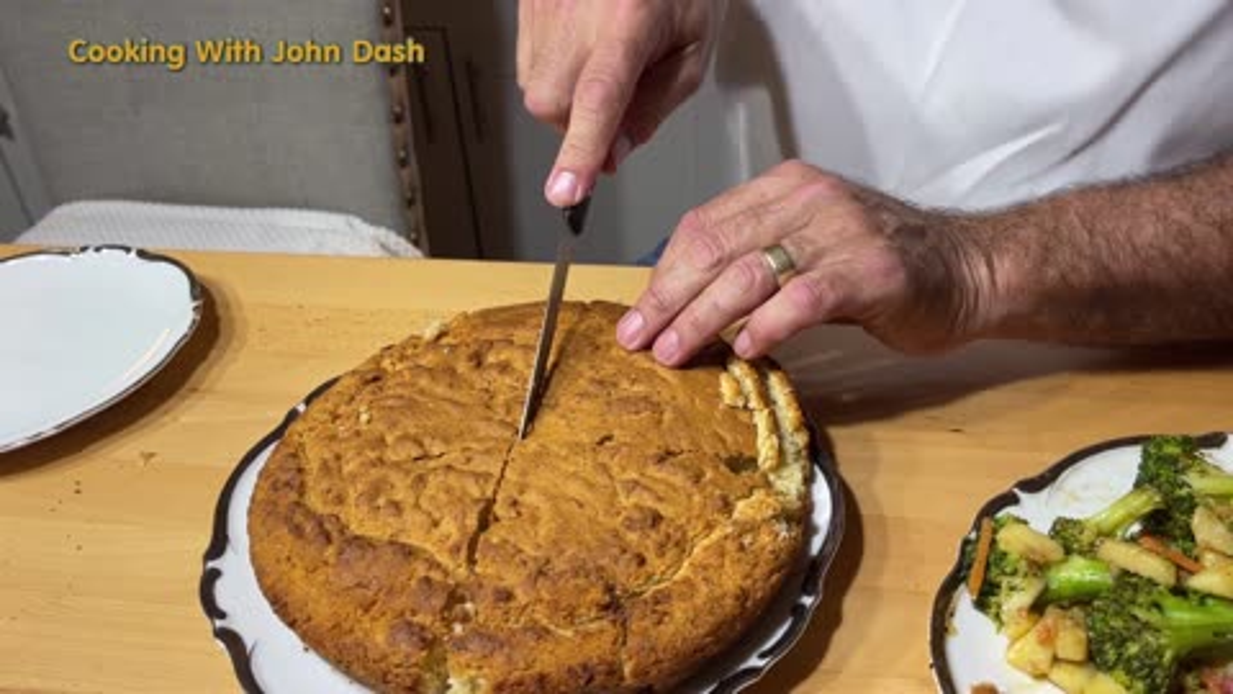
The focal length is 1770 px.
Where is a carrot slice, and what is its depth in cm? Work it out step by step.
Position in the image: (979, 556)
Edge pixels: (972, 597), (987, 517)
Span in pixels = √((987 − 972)² + (597 − 517)²) = 81 px
Actual span ≈ 3.8 cm
Depth = focal length × actual span / span in pixels = 1770 × 3.8 / 81 = 83.0 cm
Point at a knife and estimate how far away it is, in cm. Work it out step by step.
Position in the image: (553, 309)
Edge pixels: (522, 438), (581, 201)
Span in pixels = √((581 − 522)² + (438 − 201)²) = 244 px
Actual span ≈ 12.8 cm
Depth = focal length × actual span / span in pixels = 1770 × 12.8 / 244 = 92.9 cm
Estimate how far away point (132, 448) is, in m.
0.967
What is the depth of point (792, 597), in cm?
81.7
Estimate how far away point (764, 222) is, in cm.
91.7
